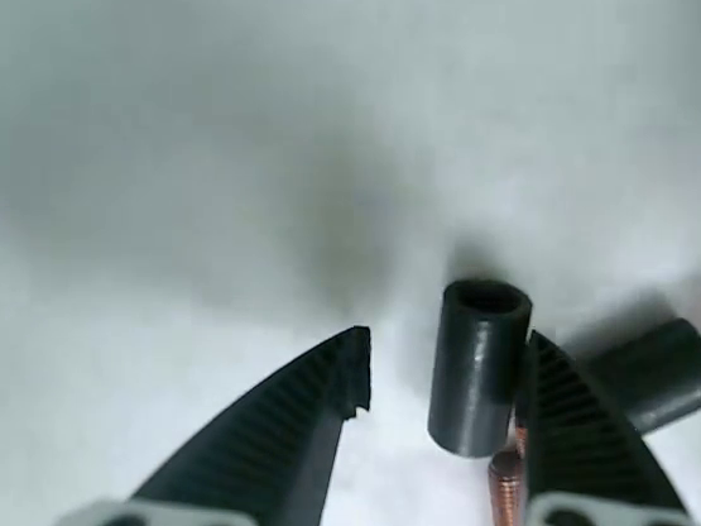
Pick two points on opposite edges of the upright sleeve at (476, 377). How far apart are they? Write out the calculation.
Actual size: about 3.8 cm
Edge pixels: (465, 457), (490, 279)
Size in the image = sqrt((490 - 465)^2 + (457 - 279)^2) = 180 px
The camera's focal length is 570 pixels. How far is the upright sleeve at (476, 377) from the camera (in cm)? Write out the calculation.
Distance from the camera = focal length * actual size / size in the image = 570 * 3.8 / 180 = 12.0 cm
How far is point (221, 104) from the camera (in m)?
0.11
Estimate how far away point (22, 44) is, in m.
0.10
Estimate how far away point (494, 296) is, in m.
0.12
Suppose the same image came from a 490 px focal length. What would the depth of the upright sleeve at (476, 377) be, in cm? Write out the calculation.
Distance from the camera = focal length * actual size / size in the image = 490 * 3.8 / 180 = 10.3 cm
